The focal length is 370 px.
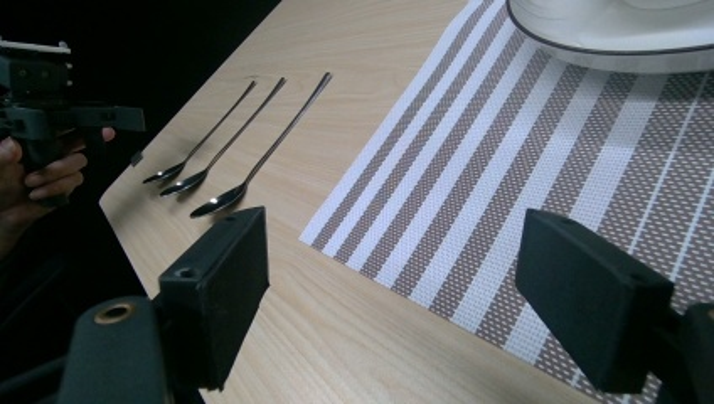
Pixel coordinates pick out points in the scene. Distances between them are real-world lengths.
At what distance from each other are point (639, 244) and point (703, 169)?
36mm

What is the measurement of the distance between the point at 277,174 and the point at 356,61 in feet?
0.44

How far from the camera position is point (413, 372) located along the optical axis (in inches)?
5.59

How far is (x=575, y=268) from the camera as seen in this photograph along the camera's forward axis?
2.98 inches

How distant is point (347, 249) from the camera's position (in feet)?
0.66

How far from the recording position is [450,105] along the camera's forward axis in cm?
22.7

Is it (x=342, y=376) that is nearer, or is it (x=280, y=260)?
(x=342, y=376)

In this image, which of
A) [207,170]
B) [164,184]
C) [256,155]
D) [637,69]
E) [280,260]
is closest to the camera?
[637,69]

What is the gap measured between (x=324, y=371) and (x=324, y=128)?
0.628 feet

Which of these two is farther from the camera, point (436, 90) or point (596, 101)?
point (436, 90)

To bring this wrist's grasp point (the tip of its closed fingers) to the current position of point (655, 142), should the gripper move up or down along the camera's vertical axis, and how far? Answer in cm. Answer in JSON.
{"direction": "up", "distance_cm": 3.0}

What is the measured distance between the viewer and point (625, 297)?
6.2 centimetres

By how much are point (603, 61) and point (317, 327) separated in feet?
0.56

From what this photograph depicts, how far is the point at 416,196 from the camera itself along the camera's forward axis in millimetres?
197

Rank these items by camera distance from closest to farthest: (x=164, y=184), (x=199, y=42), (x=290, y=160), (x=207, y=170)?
(x=290, y=160) < (x=207, y=170) < (x=164, y=184) < (x=199, y=42)

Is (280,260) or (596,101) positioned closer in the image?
(596,101)

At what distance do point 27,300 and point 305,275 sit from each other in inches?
16.83

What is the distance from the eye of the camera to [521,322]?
131 millimetres

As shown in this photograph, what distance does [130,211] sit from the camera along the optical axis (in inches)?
17.65

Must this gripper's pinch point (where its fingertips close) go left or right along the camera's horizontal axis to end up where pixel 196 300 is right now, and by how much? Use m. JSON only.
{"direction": "left", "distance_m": 0.037}

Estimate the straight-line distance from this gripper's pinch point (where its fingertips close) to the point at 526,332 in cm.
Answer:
6.7

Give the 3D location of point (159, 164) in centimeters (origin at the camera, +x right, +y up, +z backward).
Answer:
(-27.0, 5.2, -50.0)

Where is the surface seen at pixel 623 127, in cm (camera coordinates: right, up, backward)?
(11.3, 3.2, -15.4)

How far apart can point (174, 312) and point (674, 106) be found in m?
0.19

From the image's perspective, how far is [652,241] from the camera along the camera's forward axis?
0.405ft

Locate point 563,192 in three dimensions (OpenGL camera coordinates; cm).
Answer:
(8.6, 0.4, -15.2)

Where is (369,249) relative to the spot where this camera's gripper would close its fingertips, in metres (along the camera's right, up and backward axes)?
(-0.002, -0.019, -0.080)
